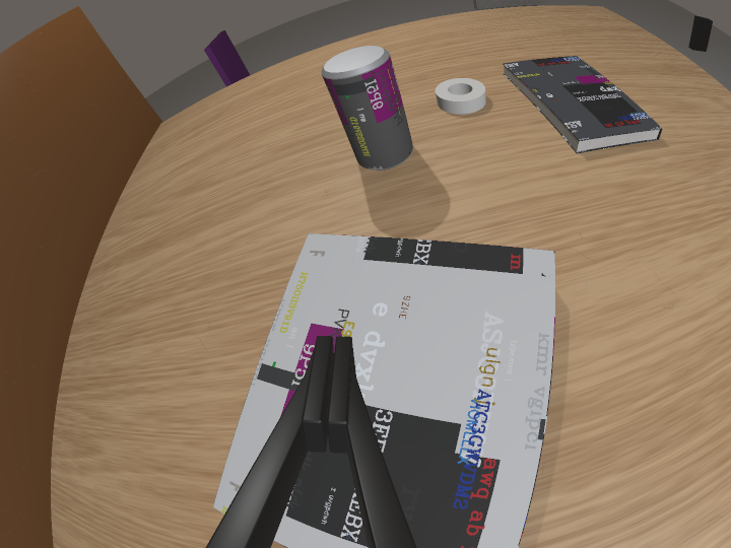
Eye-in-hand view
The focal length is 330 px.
| depth at the book at x=582, y=104 | 298mm |
| the can at x=370, y=106 depth value | 272mm |
| dist the box at x=419, y=383 to the book at x=582, y=104 | 366mm |
| distance from pixel x=557, y=356 to the can at x=370, y=106 | 258mm |
